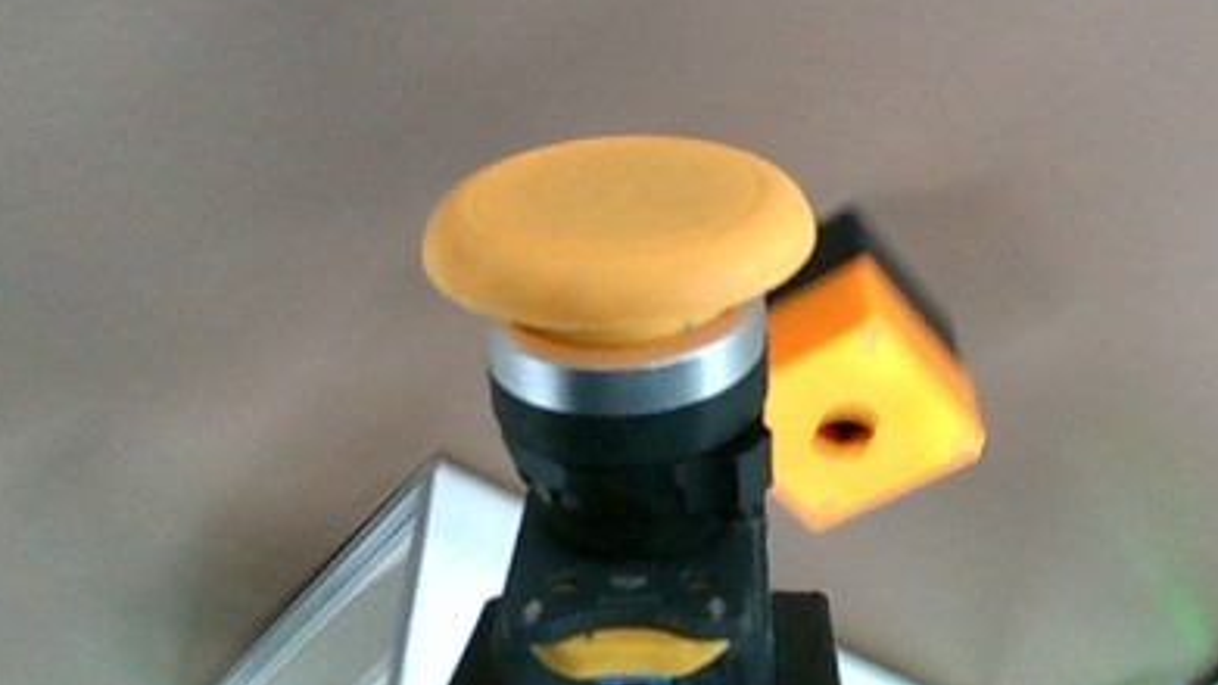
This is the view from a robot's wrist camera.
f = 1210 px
**Guess how far the yellow button near <612, 244> is from the lens. Answer in inches. A rough figure will do. Leave out the unit.**
5

